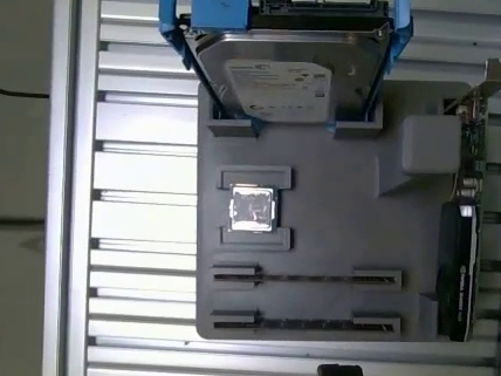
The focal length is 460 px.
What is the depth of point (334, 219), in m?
0.365
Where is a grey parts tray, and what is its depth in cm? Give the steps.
Pixel: (318, 224)
Edge pixels: (330, 339), (332, 129)
Span in pixels = √((332 - 330)² + (339 - 129)²) = 210 px
Real span ≈ 16.5 cm
Depth = focal length × real span / span in pixels = 460 × 16.5 / 210 = 36.1 cm
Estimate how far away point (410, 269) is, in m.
0.367
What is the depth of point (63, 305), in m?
0.376
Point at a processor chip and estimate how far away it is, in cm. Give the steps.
Pixel: (253, 202)
Edge pixels: (228, 208), (275, 208)
Span in pixels = 275 - 228 = 47 px
Real span ≈ 3.6 cm
Depth = focal length × real span / span in pixels = 460 × 3.6 / 47 = 35.2 cm
